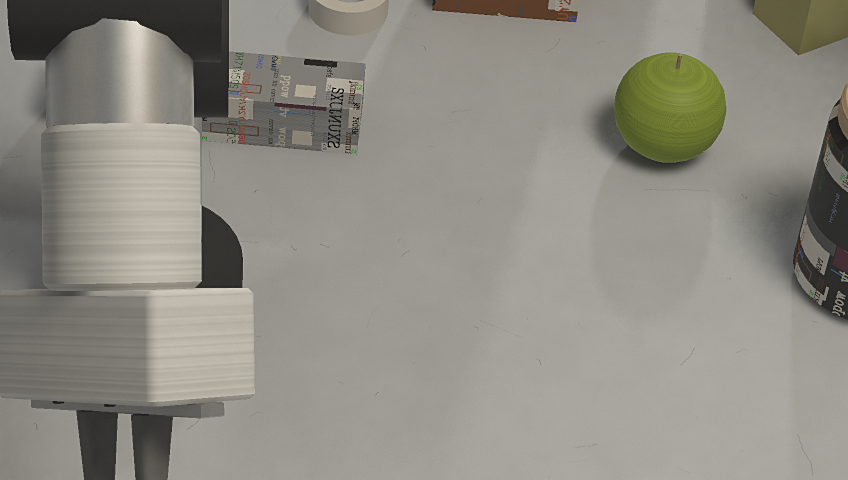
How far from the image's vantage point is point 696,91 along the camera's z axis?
133.8cm

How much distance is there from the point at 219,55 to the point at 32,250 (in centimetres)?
37.1

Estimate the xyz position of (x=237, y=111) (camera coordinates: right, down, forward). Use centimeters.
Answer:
(-11.3, -7.8, 134.4)

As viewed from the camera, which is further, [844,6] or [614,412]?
[844,6]

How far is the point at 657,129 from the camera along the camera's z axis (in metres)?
1.339

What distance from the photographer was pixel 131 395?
0.909 m

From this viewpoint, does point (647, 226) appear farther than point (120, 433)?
Yes

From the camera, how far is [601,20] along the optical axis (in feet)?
4.847

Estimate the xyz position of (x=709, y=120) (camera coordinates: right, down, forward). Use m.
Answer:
(0.173, -0.073, 1.342)

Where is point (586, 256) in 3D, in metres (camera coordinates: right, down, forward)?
(0.097, 0.010, 1.313)

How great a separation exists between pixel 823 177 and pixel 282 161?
1.084 ft

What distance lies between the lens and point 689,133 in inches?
52.73

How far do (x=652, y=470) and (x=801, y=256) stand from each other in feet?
0.587

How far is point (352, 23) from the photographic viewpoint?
4.726 ft

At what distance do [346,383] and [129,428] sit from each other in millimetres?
123

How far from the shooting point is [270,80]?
4.433ft

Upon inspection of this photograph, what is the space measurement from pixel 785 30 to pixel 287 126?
35.1cm

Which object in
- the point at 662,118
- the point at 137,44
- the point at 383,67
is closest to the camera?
the point at 137,44

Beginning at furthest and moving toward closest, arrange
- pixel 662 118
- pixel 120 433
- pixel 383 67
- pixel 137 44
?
pixel 383 67 → pixel 662 118 → pixel 120 433 → pixel 137 44

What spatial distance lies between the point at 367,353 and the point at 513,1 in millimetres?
324

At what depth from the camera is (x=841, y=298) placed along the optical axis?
1.275 metres

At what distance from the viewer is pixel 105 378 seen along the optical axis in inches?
36.20

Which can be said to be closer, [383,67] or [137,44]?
[137,44]
